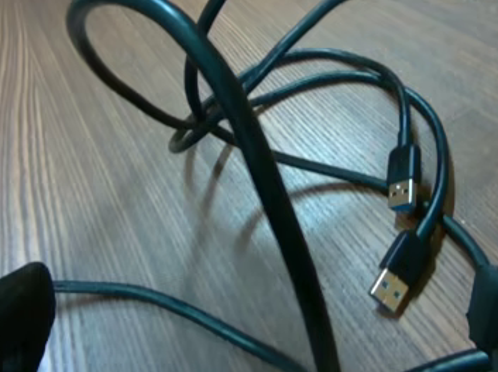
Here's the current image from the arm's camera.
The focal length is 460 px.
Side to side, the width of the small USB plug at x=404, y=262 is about 1.6 cm.
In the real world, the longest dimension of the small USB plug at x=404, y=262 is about 3.1 cm.
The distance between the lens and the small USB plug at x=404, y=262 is 18.1 cm.
